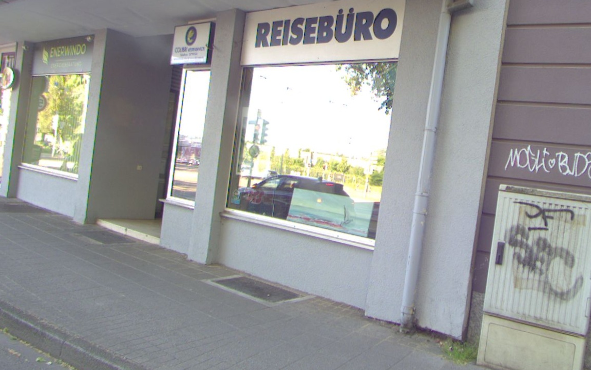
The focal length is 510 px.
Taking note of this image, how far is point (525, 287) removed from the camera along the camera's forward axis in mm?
3637

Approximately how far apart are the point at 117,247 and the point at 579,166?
6.12 metres

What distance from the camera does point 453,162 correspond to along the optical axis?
4.31m

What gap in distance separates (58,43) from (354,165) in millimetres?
6200

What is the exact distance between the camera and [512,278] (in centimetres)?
368

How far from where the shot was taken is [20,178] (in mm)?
11637

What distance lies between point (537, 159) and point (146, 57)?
7487mm

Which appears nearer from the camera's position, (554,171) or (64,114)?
(554,171)

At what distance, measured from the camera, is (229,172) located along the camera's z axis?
6.78m

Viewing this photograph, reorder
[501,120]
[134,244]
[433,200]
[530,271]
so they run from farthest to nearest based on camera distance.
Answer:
1. [134,244]
2. [433,200]
3. [501,120]
4. [530,271]

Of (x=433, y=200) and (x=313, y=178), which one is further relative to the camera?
(x=313, y=178)

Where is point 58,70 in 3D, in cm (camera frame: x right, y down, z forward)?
(-447, -211, 1061)

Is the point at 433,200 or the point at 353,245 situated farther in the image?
the point at 353,245

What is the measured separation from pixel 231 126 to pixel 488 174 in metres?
3.63

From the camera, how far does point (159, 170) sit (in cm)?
991

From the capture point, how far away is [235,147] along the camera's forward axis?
22.3ft

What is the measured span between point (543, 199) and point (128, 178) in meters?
7.61

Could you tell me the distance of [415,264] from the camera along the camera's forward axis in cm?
439

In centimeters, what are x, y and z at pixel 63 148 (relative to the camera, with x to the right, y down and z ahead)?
(-484, -74, 1170)

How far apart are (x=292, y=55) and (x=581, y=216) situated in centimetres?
374

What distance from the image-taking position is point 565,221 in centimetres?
348

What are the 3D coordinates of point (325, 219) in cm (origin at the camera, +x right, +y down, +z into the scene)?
(35, 38, 572)

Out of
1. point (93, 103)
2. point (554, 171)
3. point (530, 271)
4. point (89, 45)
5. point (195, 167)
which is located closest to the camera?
point (530, 271)
